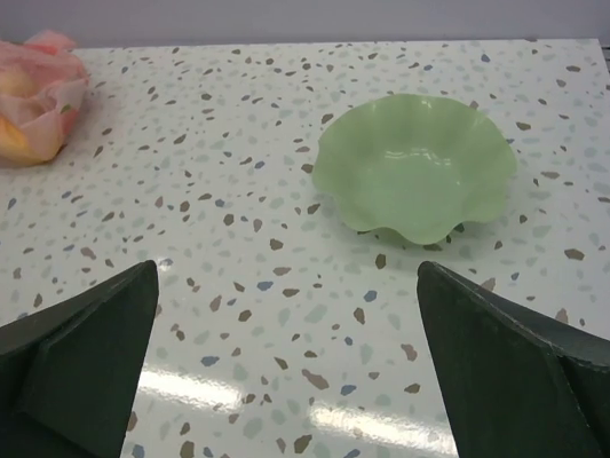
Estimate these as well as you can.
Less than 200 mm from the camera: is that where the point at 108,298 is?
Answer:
Yes.
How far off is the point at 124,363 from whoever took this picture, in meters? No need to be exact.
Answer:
It's roughly 0.12 m from the lens.
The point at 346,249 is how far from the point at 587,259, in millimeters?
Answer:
That's roughly 259 mm.
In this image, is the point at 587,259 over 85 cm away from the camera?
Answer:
No.
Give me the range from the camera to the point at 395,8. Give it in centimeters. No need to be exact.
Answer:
The camera is 72 cm from the point at 395,8.
